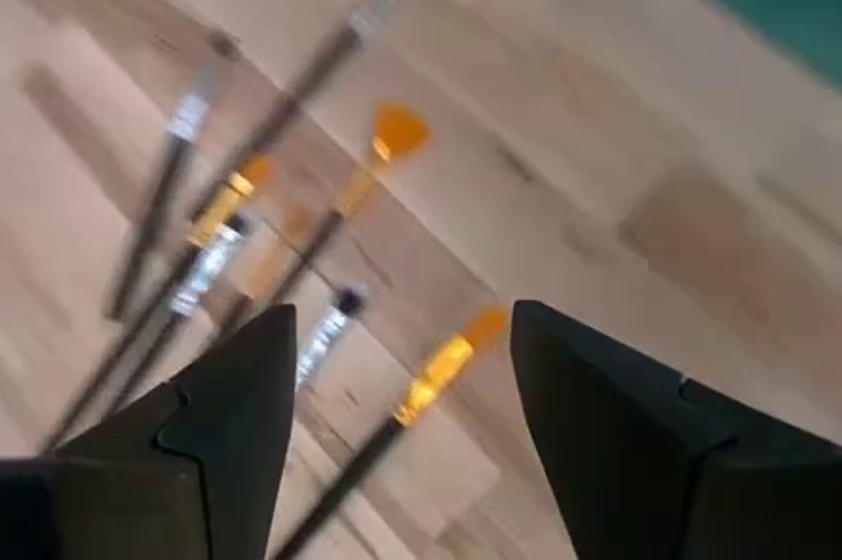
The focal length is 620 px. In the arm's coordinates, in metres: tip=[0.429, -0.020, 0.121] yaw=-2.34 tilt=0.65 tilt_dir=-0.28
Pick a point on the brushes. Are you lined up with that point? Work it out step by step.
Brushes: at (293, 232)
Where the gripper would land if lowered straight down: (499, 335)
Gap right in the picture ≈ -0.079 m
Gap up in the picture ≈ 0.041 m
Picture right, in the arm's axes = (cos(yaw), sin(yaw)) = (cos(-2.34), sin(-2.34)) = (-0.696, -0.718)
Picture up, in the arm's axes = (-sin(yaw), cos(yaw)) = (0.718, -0.696)
Move = gap right * picture right + gap up * picture up = -0.079 * (-0.696, -0.718) + 0.041 * (0.718, -0.696) = (0.084, 0.028) m
New position = tip + move = (0.429, -0.020) + (0.084, 0.028) = (0.513, 0.008) m
Length of the move = sqrt(0.084^2 + 0.028^2) = 0.089 m
Lined up (within 0.02 m)? 0.089 >= 0.02, so no
